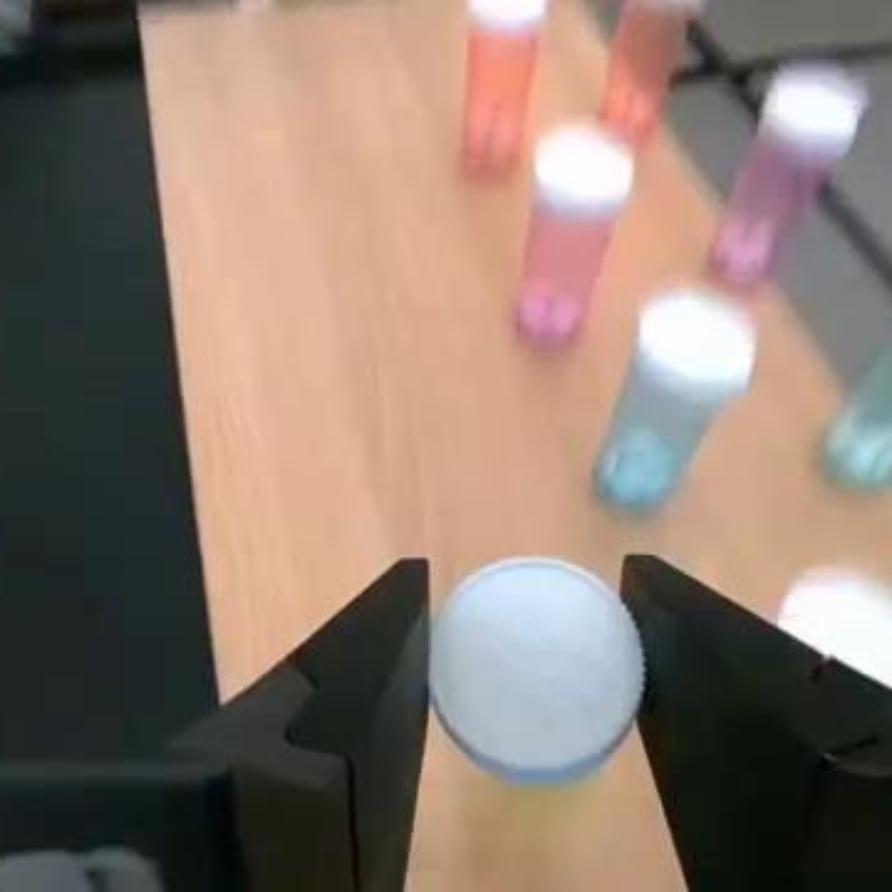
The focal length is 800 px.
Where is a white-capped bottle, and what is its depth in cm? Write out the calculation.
Position in the image: (533, 655)
Edges: (536, 561), (536, 784)
Span in pixels = 784 - 561 = 223 px
Real span ≈ 2.6 cm
Distance from the camera = focal length × real span / span in pixels = 800 × 2.6 / 223 = 9.3 cm
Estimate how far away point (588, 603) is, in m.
0.098
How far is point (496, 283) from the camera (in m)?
0.266
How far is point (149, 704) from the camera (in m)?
0.328
